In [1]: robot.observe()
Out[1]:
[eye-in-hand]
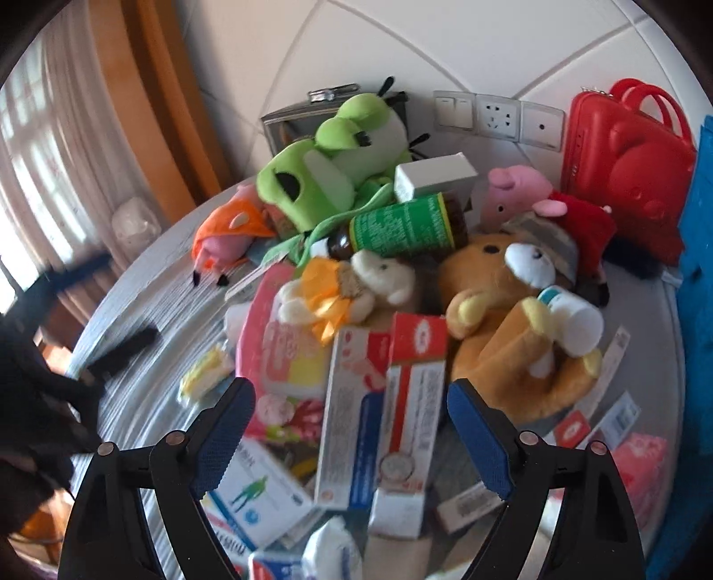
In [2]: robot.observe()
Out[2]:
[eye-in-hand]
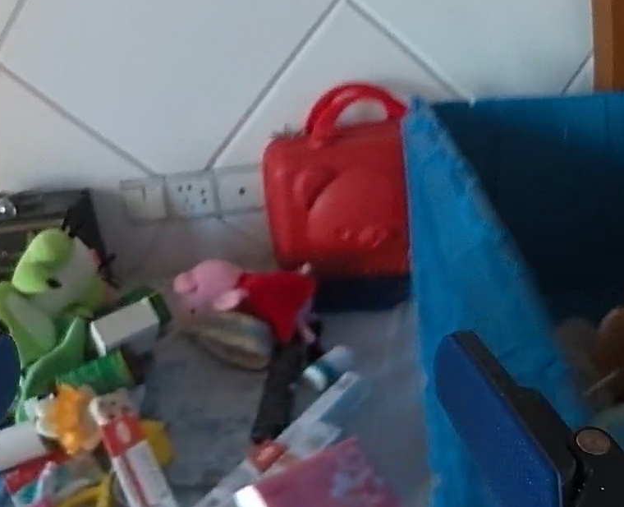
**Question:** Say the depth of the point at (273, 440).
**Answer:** 0.499 meters

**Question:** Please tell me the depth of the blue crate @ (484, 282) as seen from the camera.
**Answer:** 0.266 meters

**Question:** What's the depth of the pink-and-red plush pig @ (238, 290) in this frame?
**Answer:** 0.639 meters

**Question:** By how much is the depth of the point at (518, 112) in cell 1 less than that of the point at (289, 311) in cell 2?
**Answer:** 0.321 meters

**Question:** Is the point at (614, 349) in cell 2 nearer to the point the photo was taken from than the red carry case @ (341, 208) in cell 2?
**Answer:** Yep

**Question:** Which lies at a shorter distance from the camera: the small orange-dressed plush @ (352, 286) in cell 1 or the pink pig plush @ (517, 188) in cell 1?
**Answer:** The small orange-dressed plush

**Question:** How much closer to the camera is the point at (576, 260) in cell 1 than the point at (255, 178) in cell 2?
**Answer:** 0.596 meters

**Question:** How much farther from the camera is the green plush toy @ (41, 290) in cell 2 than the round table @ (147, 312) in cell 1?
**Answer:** 0.179 meters

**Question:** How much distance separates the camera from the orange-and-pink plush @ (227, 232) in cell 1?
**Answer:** 0.351 meters

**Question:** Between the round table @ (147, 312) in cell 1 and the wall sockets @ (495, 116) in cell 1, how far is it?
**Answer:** 0.715 meters

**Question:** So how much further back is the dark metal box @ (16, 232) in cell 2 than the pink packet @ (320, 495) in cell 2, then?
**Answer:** 0.321 meters

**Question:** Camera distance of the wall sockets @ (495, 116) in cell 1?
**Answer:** 0.361 meters

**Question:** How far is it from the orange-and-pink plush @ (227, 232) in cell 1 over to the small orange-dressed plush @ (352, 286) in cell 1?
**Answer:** 0.242 meters

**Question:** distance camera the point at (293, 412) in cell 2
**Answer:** 0.560 meters

